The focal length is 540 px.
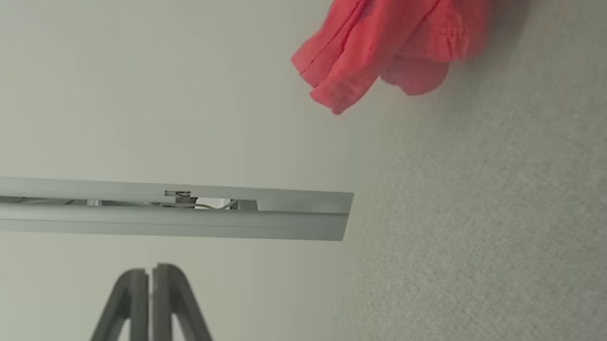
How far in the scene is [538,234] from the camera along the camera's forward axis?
0.223 meters

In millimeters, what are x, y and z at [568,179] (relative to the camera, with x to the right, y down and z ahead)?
(87, 4, 214)

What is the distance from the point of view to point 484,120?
0.269m

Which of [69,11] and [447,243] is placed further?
[69,11]

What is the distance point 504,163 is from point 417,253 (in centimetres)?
8.0

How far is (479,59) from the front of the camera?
0.916 feet

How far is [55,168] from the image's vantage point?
0.650 meters

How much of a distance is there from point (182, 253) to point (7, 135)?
27.9 centimetres

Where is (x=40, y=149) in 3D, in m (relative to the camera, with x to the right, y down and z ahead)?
(-0.328, -0.031, 0.637)

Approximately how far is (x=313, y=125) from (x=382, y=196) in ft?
1.125

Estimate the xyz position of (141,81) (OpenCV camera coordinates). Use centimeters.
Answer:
(-19.1, -10.9, 63.8)

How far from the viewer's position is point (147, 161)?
0.676 meters

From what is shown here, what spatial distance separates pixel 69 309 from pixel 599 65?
2.276 ft

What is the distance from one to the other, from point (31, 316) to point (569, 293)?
703 mm

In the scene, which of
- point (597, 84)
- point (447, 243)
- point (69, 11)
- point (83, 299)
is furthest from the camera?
point (83, 299)

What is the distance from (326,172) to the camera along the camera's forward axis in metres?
0.736

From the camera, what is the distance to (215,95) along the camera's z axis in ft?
2.183

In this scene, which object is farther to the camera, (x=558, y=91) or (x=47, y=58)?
(x=47, y=58)

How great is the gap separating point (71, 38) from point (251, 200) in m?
0.305

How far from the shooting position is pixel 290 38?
0.660 metres

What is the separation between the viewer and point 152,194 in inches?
27.20

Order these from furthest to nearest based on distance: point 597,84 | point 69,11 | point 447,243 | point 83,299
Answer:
point 83,299
point 69,11
point 447,243
point 597,84

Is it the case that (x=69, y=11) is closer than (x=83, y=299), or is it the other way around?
(x=69, y=11)
